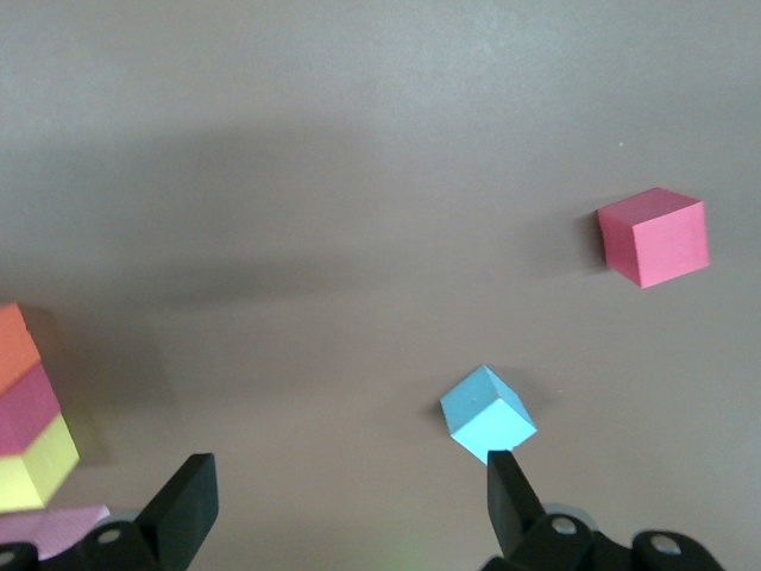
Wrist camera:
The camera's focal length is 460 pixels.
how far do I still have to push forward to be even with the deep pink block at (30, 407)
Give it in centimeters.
Approximately 24.9 cm
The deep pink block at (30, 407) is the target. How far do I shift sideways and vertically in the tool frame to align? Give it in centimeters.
Left: 31.1 cm, down: 7.9 cm
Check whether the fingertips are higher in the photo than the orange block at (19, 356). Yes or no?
No
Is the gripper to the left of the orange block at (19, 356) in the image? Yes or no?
No
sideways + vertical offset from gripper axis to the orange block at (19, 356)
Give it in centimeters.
Left: 31.4 cm, down: 3.1 cm
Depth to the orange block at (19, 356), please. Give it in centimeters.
Approximately 41.0 cm
